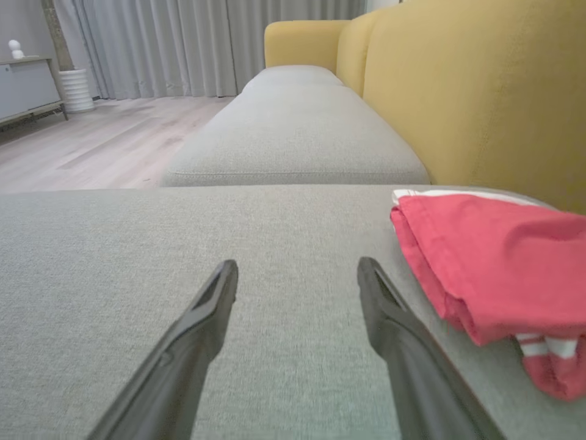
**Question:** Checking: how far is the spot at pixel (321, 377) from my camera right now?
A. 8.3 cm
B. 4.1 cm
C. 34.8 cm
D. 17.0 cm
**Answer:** D

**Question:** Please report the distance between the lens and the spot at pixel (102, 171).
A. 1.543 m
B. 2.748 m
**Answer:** A

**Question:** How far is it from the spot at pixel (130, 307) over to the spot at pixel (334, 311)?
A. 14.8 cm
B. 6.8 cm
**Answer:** A

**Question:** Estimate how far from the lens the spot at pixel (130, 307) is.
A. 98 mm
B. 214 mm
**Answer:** B

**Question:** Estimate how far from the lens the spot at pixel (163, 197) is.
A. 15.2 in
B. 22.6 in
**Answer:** A

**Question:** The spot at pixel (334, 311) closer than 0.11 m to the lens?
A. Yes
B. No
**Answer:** B

